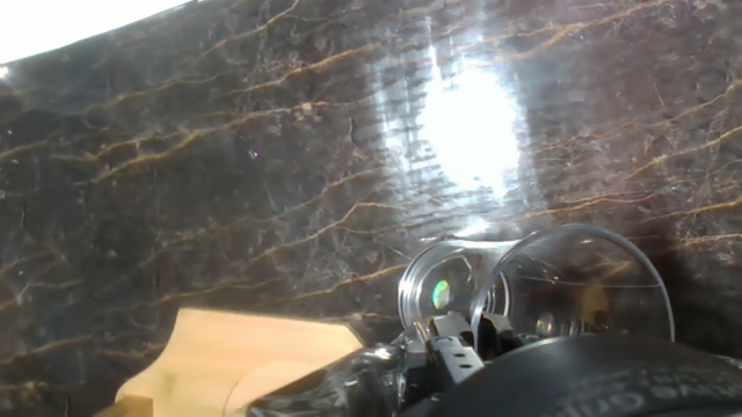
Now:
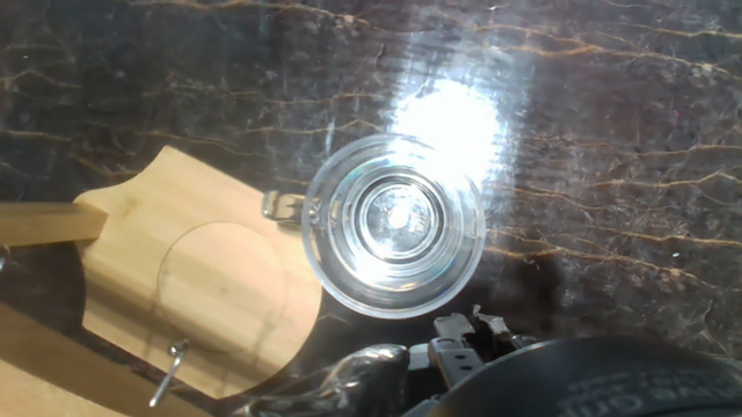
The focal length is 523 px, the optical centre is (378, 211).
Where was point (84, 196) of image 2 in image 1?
[123, 389]
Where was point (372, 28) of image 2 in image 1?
[333, 106]
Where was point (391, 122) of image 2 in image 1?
[390, 193]
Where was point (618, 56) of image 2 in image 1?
[603, 24]
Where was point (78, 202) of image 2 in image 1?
[120, 399]
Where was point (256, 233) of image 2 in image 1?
[302, 361]
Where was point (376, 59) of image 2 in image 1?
[349, 135]
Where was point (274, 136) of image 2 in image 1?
[280, 254]
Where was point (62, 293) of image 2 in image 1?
out of view
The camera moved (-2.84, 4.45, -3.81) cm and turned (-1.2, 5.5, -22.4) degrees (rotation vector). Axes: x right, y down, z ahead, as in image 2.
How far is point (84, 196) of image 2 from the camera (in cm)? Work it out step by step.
In image 1: (123, 389)
Lens distortion: small
Without the rotation = (123, 389) rotated by (1.2, -5.5, 22.4) degrees = (10, 261)
Disparity in x = 10 - 84 = -74 px
Pixels from centre = 10 - 378 = -368 px
Depth = (focal length × move right - pixels from centre × move ahead) / disparity = (523 × (-2.84) - (-368) × (-3.81)) / (-74) = (-1485.32 - 1402.08) / (-74) = -2887.4 / (-74) = 39.0 cm
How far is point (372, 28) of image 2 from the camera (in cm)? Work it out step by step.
In image 1: (333, 106)
Lens distortion: small
Without the rotation = (333, 106) rotated by (1.2, -5.5, 22.4) degrees = (329, 75)
Disparity in y = 75 - 28 = 47 px
Pixels from centre = 75 - 211 = -136 px
Depth = (focal length × move down - pixels from centre × move ahead) / disparity = (523 × 4.45 - (-136) × (-3.81)) / 47 = (2327.35 - 518.16) / 47 = 1809.19 / 47 = 38.5 cm
